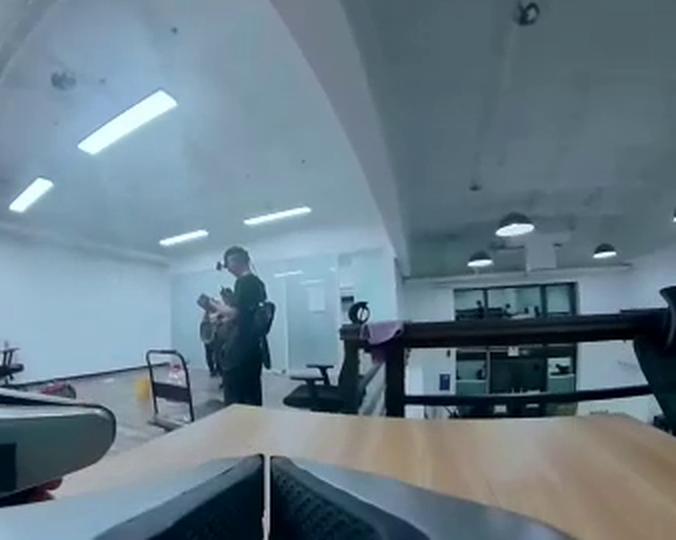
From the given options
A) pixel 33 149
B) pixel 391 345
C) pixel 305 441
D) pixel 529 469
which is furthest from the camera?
pixel 33 149

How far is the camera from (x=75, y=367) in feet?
13.255

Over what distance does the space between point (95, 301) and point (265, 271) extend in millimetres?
3499

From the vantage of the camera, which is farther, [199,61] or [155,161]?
[155,161]

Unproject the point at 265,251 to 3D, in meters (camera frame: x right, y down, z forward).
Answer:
(-1.452, -0.403, 5.976)

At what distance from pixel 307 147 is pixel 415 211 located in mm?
2245

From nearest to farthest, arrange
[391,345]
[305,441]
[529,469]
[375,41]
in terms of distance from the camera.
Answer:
[529,469], [305,441], [391,345], [375,41]

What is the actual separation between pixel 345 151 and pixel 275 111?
1.190 metres

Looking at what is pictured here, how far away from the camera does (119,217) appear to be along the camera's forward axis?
4.788 m

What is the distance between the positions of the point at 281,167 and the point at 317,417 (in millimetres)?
4175

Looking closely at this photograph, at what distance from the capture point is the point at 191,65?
8.262ft

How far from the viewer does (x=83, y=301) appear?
444.4cm

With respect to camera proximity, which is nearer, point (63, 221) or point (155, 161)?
point (155, 161)

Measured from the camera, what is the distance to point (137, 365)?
16.817ft

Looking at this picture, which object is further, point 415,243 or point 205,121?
point 415,243

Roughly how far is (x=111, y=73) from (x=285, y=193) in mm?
3212

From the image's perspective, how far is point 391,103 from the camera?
3041 mm

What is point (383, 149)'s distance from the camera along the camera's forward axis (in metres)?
2.075

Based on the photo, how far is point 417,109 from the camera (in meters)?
3.137

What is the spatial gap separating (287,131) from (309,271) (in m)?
2.722

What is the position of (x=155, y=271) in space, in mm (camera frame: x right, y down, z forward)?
(-4024, -68, 5919)

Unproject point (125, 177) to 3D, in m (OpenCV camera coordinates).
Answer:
(-3.166, -1.545, 3.866)

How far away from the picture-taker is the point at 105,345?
464.9 cm
